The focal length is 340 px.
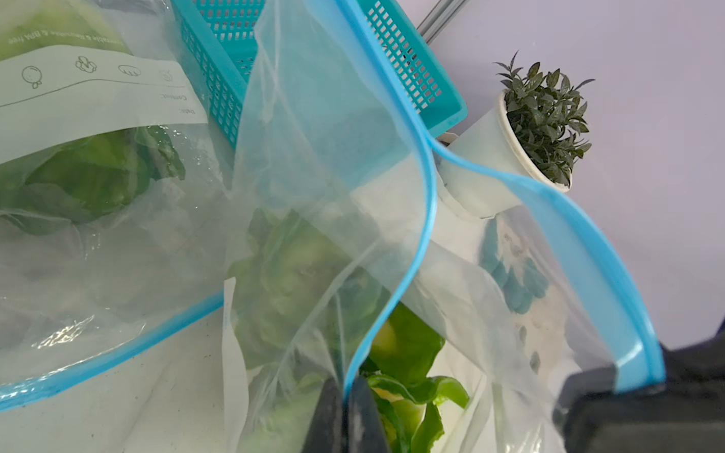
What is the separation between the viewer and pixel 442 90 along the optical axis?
50.5cm

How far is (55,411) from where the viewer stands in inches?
8.45

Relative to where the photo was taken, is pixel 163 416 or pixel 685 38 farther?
pixel 685 38

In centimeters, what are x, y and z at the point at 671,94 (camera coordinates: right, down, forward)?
(44.3, -17.9, 49.6)

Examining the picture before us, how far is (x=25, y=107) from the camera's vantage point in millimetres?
184

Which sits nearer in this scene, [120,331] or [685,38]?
[120,331]

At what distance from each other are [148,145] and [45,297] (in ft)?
0.391

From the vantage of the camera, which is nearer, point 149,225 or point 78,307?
point 78,307

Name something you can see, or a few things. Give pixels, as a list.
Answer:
- zip-top bag (328, 124)

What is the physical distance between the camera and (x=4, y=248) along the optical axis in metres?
0.224

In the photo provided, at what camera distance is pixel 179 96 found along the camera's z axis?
0.779ft

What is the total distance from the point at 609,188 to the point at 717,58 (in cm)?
20.1

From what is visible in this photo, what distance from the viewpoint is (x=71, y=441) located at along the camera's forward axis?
0.215 meters

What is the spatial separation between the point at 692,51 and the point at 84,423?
2.488 ft

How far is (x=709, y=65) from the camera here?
46.5cm

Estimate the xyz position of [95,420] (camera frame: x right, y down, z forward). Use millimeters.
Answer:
(-173, 117, 225)

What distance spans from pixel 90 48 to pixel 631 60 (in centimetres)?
66.4

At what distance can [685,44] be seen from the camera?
1.547 ft
